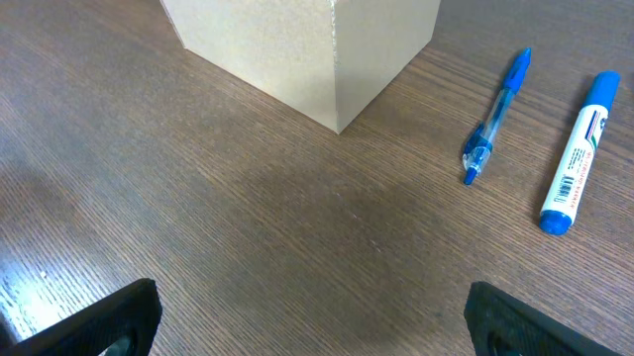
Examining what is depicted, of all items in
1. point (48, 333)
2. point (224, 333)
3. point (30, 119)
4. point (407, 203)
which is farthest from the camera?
point (30, 119)

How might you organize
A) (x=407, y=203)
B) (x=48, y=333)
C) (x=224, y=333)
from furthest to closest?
(x=407, y=203), (x=224, y=333), (x=48, y=333)

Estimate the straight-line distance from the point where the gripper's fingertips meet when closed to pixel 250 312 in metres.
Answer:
0.102

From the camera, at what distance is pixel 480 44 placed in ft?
0.910

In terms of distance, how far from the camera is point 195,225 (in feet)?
0.701

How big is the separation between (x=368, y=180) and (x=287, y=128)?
77 millimetres

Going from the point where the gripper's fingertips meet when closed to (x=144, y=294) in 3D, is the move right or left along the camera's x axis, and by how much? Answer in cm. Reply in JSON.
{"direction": "left", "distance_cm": 4.6}

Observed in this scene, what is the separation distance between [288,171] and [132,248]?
11.5 centimetres

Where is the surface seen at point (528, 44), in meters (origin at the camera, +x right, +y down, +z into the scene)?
(0.183, -0.113, 0.272)

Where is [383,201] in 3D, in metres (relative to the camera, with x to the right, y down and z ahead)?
(0.045, 0.016, 0.209)

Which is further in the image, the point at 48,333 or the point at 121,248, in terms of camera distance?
the point at 121,248

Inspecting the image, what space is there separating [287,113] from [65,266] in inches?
7.31

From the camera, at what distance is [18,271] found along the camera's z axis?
0.684 feet

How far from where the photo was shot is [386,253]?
0.191 meters

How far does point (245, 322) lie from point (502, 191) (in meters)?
0.176

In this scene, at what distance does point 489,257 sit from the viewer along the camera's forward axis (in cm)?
18.3

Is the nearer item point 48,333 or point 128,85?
point 48,333

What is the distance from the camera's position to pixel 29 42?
0.354 meters

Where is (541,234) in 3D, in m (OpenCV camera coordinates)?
(0.133, 0.034, 0.187)

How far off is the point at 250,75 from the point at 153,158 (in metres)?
0.103

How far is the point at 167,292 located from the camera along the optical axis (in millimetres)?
192

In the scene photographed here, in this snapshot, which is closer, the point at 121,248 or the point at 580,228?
the point at 580,228

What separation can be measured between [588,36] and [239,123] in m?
0.303

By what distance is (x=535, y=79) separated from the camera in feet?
0.822

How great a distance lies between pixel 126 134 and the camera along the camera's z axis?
0.866 feet

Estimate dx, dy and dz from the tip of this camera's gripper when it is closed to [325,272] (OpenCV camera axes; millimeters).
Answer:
(7, 21, 94)

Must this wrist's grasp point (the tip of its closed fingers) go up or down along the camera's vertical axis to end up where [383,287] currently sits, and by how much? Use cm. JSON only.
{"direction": "down", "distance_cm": 2.8}
